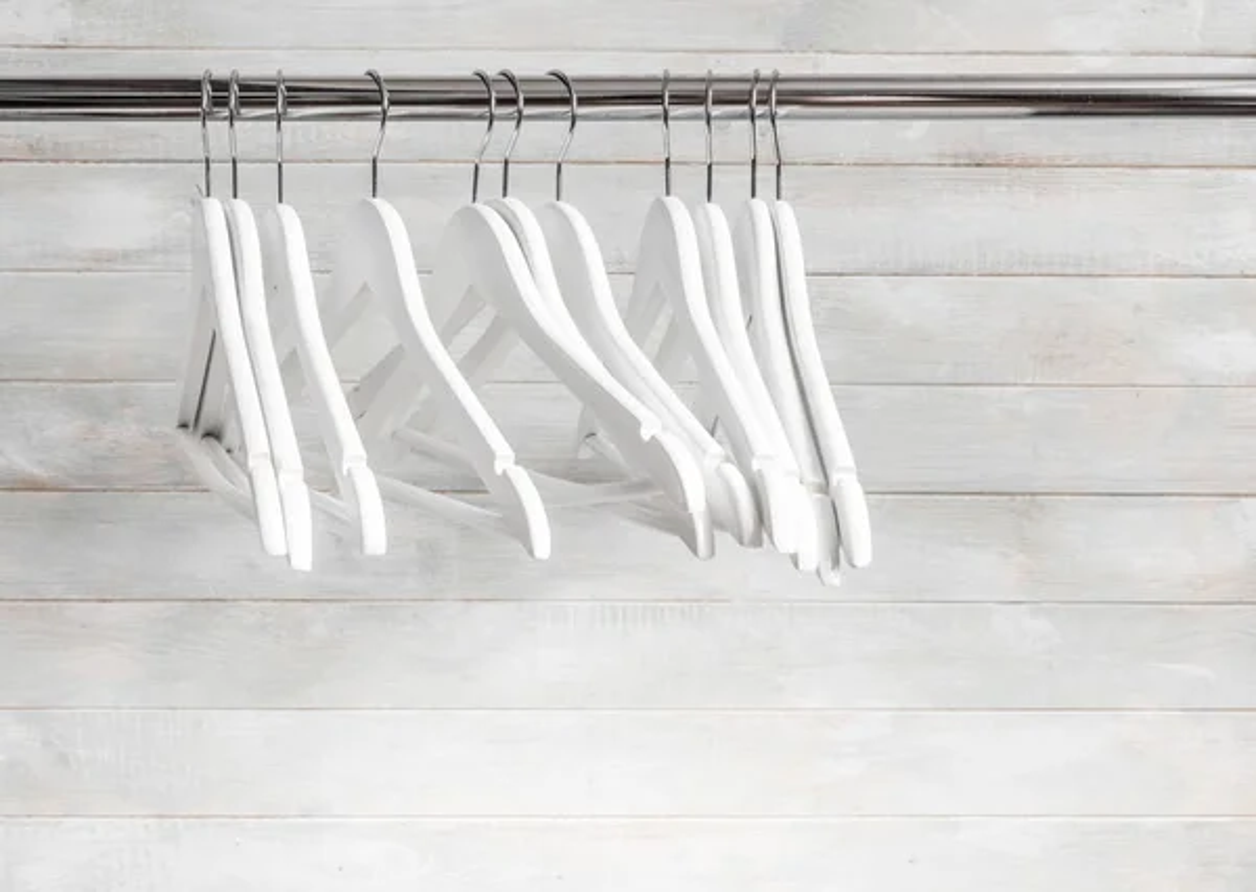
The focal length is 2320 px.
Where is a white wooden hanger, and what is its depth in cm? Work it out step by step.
Location: (771, 352)
Edges: (708, 80), (825, 583)
Size in the image = sqrt((825 - 708)^2 + (583 - 80)^2) = 516 px
Actual size ≈ 27.3 cm
Distance = focal length * actual size / size in the image = 2320 * 27.3 / 516 = 122.7 cm
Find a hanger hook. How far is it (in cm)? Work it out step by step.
Location: (570, 130)
Edges: (562, 199), (568, 78)
Size in the image = sqrt((568 - 562)^2 + (199 - 78)^2) = 121 px
Actual size ≈ 6.7 cm
Distance = focal length * actual size / size in the image = 2320 * 6.7 / 121 = 128.5 cm
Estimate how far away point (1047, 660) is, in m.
1.630
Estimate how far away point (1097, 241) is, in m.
1.611
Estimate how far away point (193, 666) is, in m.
1.598
